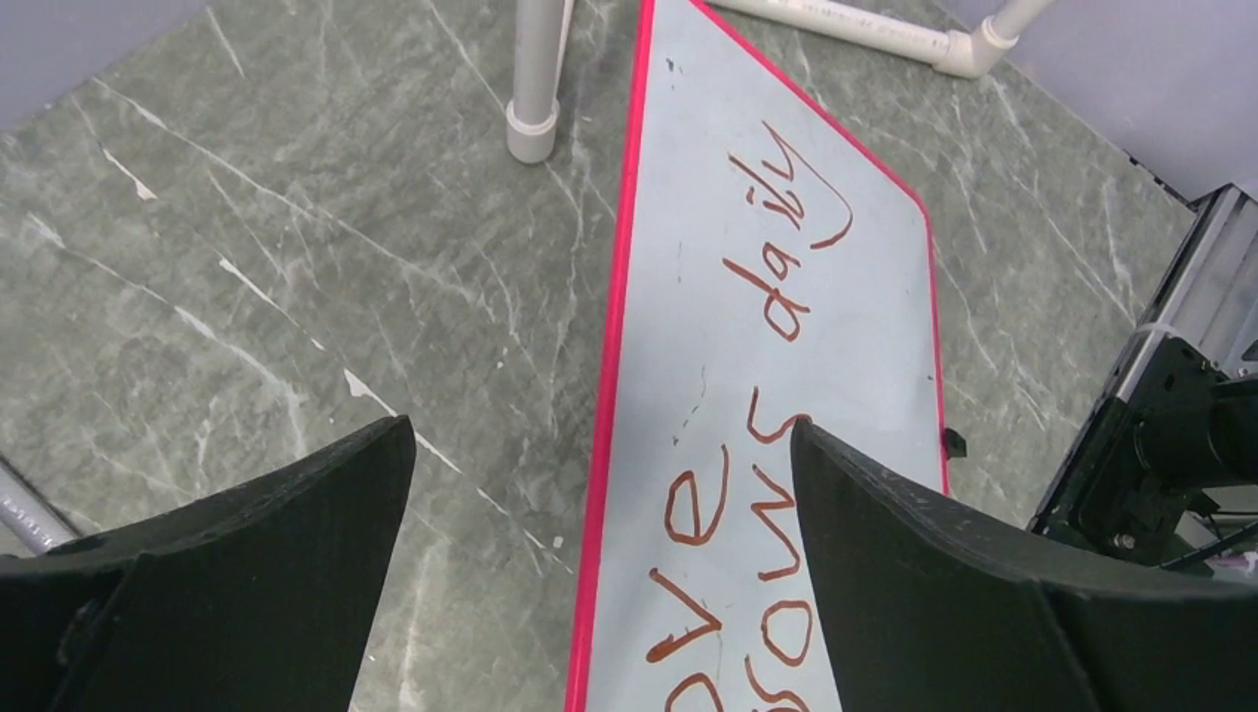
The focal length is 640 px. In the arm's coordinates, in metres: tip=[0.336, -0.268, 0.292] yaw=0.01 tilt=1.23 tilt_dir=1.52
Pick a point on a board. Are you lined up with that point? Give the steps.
Board: pixel (775, 325)
Where the gripper would land if it went straight down: (545, 528)
Gap right in the picture ≈ 0.106 m
Gap up in the picture ≈ 0.093 m
Picture right, in the arm's axes = (cos(yaw), sin(yaw)) = (cos(0.01), sin(0.01)) = (1.000, 0.010)
Picture up, in the arm's axes = (-sin(yaw), cos(yaw)) = (-0.010, 1.000)
Move = gap right × picture right + gap up × picture up = 0.106 × (1.000, 0.010) + 0.093 × (-0.010, 1.000) = (0.105, 0.094) m
Goal = tip + move = (0.336, -0.268) + (0.105, 0.094) = (0.441, -0.174) m
Length of the move = √(0.105² + 0.094²) = 0.141 m
Lined up (within 0.02 m)? 0.141 ≥ 0.02, so no
